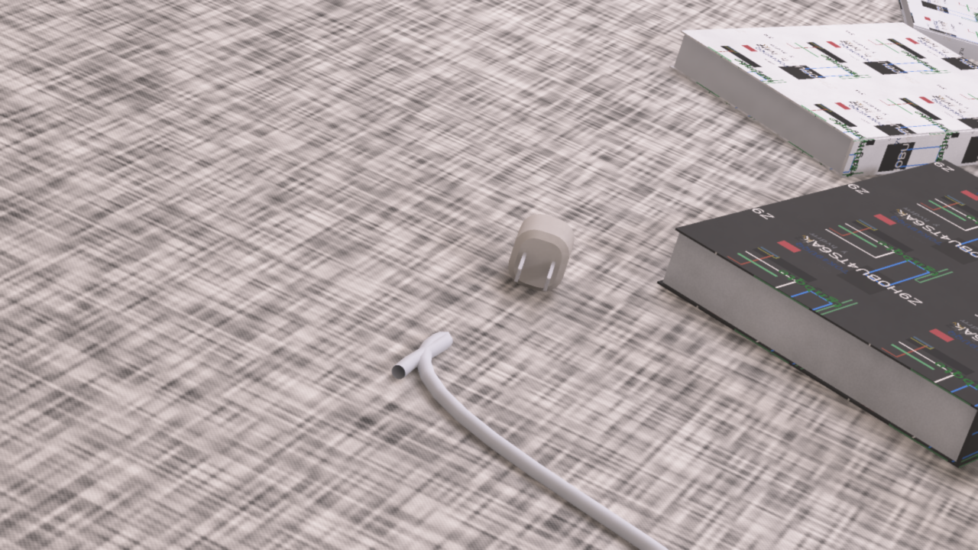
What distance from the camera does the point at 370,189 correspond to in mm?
1097

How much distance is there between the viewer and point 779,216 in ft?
3.692

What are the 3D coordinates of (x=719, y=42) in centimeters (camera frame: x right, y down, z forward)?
(12.6, -12.8, 134.8)

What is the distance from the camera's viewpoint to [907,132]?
129.8 cm

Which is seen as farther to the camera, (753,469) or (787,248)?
(787,248)

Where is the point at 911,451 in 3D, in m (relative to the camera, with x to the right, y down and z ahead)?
(0.173, 0.073, 1.009)

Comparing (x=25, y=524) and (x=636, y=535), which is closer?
(x=25, y=524)

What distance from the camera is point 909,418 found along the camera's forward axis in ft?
3.349

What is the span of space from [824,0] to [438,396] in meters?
0.700

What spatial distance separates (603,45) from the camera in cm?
136.0

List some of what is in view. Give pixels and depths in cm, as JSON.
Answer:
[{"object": "plug", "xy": [541, 252], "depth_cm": 103.9}]

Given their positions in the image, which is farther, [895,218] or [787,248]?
[895,218]

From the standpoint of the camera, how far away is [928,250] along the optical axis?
1.139 meters

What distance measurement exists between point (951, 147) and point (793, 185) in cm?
12.8

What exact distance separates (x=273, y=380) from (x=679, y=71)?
499mm

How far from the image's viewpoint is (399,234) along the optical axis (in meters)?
1.062

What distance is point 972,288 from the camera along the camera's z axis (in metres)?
1.111

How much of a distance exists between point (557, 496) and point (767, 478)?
101 millimetres
